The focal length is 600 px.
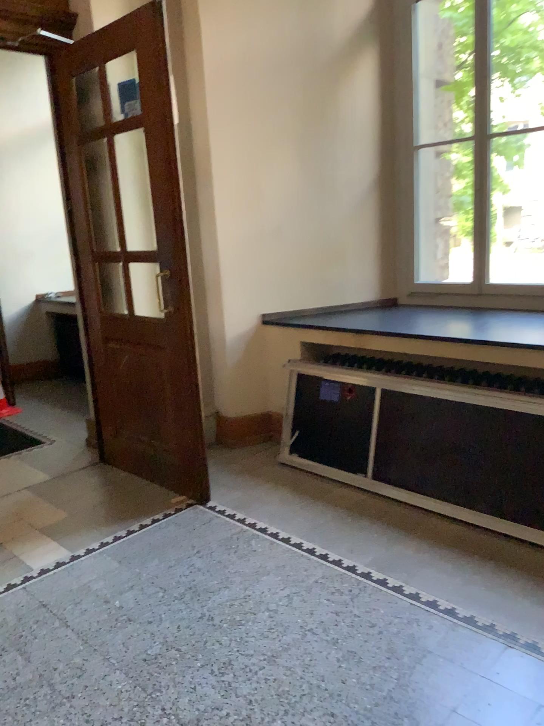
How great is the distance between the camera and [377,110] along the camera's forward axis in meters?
4.29

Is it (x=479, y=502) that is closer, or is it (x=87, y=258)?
(x=479, y=502)

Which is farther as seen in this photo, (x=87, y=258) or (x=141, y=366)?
(x=87, y=258)

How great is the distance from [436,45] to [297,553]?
142 inches

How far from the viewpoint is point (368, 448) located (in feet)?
11.7

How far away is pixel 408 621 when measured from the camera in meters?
2.33

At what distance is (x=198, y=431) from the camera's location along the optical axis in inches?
135

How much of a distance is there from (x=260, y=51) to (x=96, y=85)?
1140mm

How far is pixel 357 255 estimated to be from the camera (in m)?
4.45

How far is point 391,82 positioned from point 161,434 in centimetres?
290

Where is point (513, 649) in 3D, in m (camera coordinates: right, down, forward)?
(0.86, 1.05, 2.15)

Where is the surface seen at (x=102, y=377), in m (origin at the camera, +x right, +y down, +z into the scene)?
(-1.13, 0.15, 4.06)

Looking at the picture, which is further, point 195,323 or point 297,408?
point 195,323

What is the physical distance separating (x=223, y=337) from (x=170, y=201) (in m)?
1.30

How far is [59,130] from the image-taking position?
393 centimetres

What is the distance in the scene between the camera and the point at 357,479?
355 centimetres

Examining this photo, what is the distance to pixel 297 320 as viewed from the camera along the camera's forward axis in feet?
13.7

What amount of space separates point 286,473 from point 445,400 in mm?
1108

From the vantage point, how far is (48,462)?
4.18 metres

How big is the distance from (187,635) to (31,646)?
599mm

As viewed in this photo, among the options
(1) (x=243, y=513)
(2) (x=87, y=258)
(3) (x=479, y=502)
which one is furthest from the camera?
(2) (x=87, y=258)

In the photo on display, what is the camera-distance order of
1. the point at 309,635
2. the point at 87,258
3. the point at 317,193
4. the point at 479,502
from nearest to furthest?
1. the point at 309,635
2. the point at 479,502
3. the point at 87,258
4. the point at 317,193

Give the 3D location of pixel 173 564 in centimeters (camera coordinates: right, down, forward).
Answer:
(-46, 98, 282)
